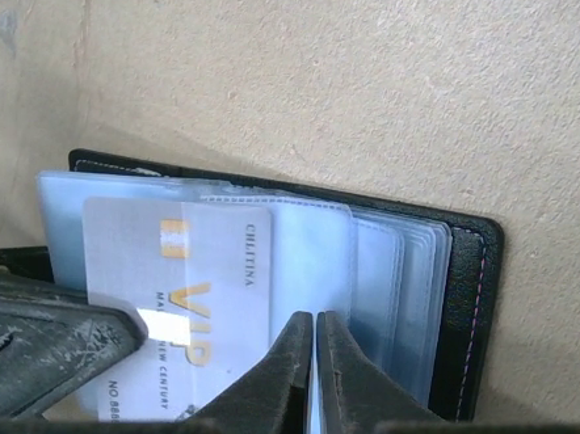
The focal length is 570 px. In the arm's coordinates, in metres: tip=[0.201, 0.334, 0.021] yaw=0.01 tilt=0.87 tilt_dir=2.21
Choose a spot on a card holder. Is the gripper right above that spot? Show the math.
Card holder: pixel (475, 232)
Going straight down, the gripper lands at: (343, 310)
Error right in the image ≈ 0.038 m
Error up in the image ≈ 0.027 m
Image right, in the arm's axes = (cos(yaw), sin(yaw)) = (cos(0.01), sin(0.01)) = (1.000, 0.010)
Image up, in the arm's axes = (-sin(yaw), cos(yaw)) = (-0.010, 1.000)
Move = error right × image right + error up × image up = 0.038 × (1.000, 0.010) + 0.027 × (-0.010, 1.000) = (0.038, 0.027) m
New position = tip + move = (0.201, 0.334) + (0.038, 0.027) = (0.239, 0.361) m
Length of the move = √(0.038² + 0.027²) = 0.047 m
Lined up (within 0.02 m)? 0.047 ≥ 0.02, so no
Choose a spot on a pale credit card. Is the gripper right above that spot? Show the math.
Pale credit card: pixel (177, 255)
Going straight down, the gripper lands at: (343, 310)
Error right in the image ≈ -0.041 m
Error up in the image ≈ 0.015 m
Image right, in the arm's axes = (cos(yaw), sin(yaw)) = (cos(0.01), sin(0.01)) = (1.000, 0.010)
Image up, in the arm's axes = (-sin(yaw), cos(yaw)) = (-0.010, 1.000)
Move = error right × image right + error up × image up = -0.041 × (1.000, 0.010) + 0.015 × (-0.010, 1.000) = (-0.041, 0.015) m
New position = tip + move = (0.201, 0.334) + (-0.041, 0.015) = (0.160, 0.349) m
Length of the move = √((-0.041)² + 0.015²) = 0.044 m
Lined up (within 0.02 m)? 0.044 ≥ 0.02, so no
